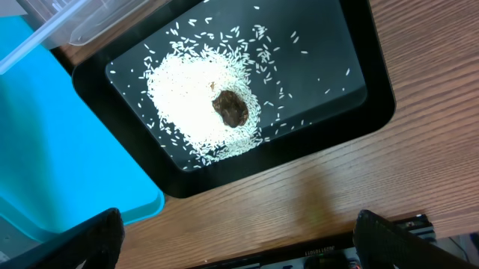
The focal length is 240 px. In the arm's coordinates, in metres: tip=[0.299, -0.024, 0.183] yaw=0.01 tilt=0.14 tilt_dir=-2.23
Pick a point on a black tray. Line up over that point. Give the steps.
Black tray: at (349, 112)
Spot straight below the gripper: (253, 77)
Offset right in the picture ~ 0.105 m
Offset up in the picture ~ -0.034 m
Picture right, in the arm's axes = (cos(yaw), sin(yaw)) = (cos(0.01), sin(0.01)) = (1.000, 0.010)
Picture up, in the arm's axes = (-sin(yaw), cos(yaw)) = (-0.010, 1.000)
Move = offset right * picture right + offset up * picture up = 0.105 * (1.000, 0.010) + (-0.034) * (-0.010, 1.000) = (0.105, -0.033) m
Goal = tip + move = (0.299, -0.024) + (0.105, -0.033) = (0.404, -0.057) m
Distance to move = sqrt(0.105**2 + (-0.033)**2) = 0.110 m
Lined up before moving (within 0.02 m)? 0.110 >= 0.02, so no
